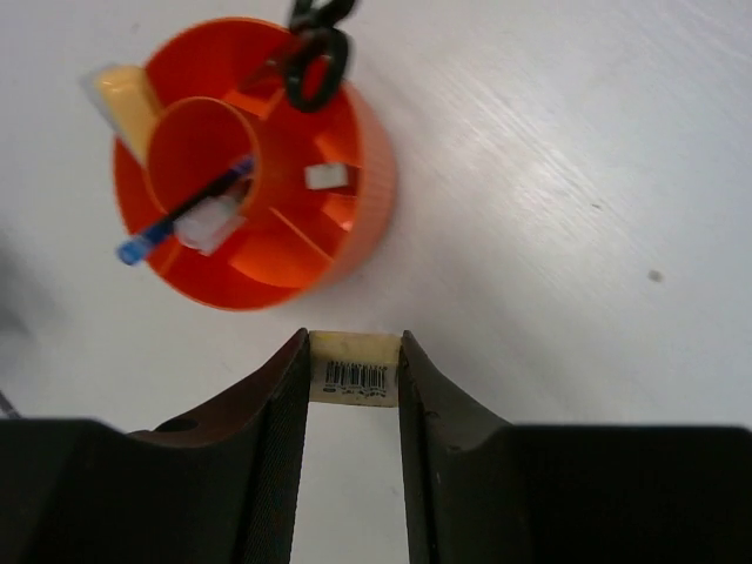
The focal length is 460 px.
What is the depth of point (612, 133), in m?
0.27
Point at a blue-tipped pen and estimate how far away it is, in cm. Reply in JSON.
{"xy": [176, 221], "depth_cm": 19.5}
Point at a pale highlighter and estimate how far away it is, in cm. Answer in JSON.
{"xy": [126, 99], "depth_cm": 21.6}
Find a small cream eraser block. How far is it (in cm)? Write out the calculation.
Pixel: (355, 377)
Opposite edges: (352, 405), (356, 333)
Apparent span = √((356 - 352)² + (405 - 333)²) = 72 px
Real span ≈ 2.2 cm
Depth = focal length · real span / apparent span = 460 · 2.2 / 72 = 14.1 cm
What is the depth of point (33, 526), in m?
0.03
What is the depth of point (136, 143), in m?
0.23
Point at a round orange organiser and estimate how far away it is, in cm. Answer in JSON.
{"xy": [374, 165], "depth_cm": 22.7}
